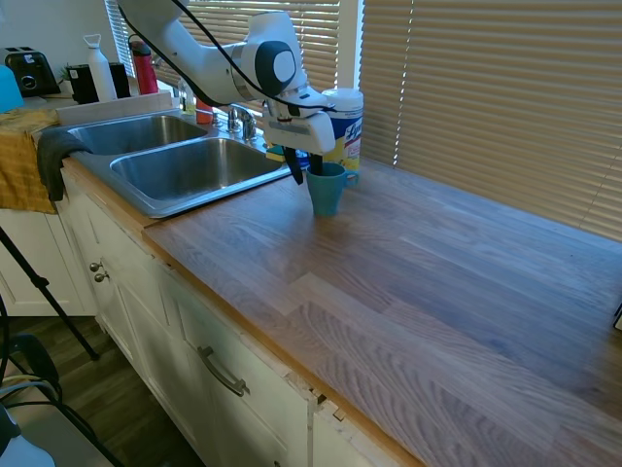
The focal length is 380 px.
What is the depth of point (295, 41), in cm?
68.4
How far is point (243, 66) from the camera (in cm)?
60.9
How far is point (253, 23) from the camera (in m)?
0.646
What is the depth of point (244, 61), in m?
0.606
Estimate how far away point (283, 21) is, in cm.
65.5
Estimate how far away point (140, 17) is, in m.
0.476
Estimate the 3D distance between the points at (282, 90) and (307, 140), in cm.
12.3
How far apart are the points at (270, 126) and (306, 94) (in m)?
0.140
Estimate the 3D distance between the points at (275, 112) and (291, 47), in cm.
12.7
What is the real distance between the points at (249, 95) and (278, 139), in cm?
19.3
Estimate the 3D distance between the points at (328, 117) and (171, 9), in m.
0.331
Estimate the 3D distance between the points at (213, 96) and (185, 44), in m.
0.093
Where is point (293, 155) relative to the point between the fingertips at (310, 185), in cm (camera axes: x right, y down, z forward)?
-3.8, -6.4, -1.6
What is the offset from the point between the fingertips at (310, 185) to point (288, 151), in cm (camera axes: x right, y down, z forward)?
-4.9, -7.2, -2.1
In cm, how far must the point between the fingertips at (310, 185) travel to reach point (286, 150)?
9.3
